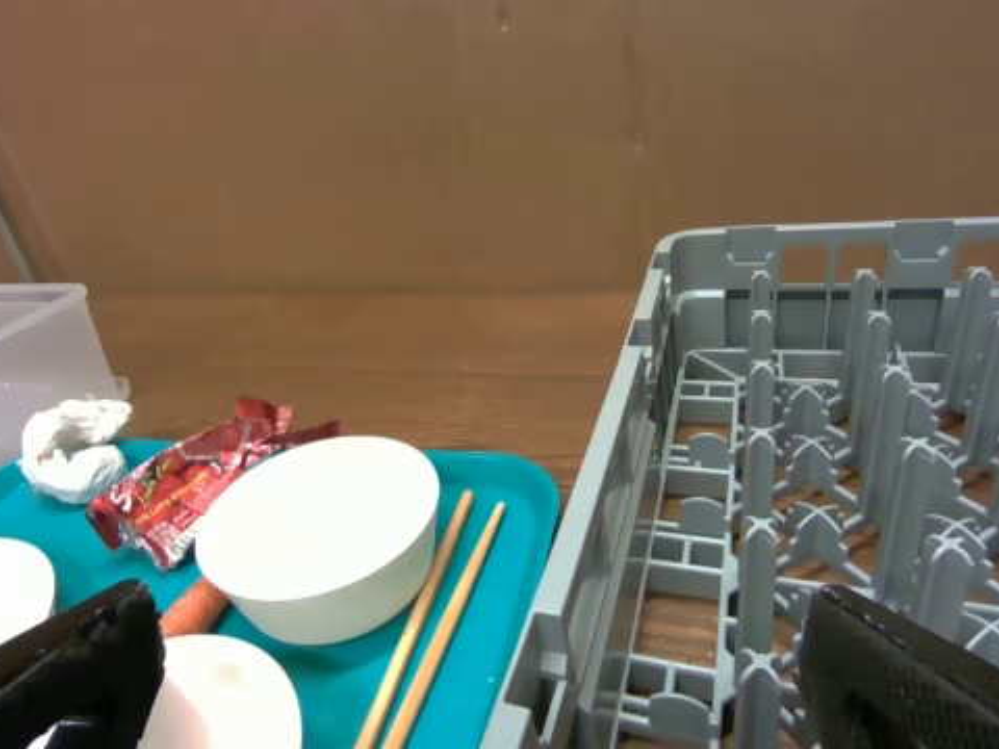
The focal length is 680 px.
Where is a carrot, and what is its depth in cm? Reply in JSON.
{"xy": [190, 616], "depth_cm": 31.9}
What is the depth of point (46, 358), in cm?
51.6
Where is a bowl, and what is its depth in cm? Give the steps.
Location: (315, 537)
Edges: (246, 616), (412, 450)
Size in the image = √((412 - 246)² + (616 - 450)²) = 235 px
True size ≈ 11.2 cm
Distance from the camera = focal length · true size / size in the image = 680 · 11.2 / 235 = 32.4 cm
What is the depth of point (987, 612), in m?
0.26
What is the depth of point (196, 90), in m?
0.69
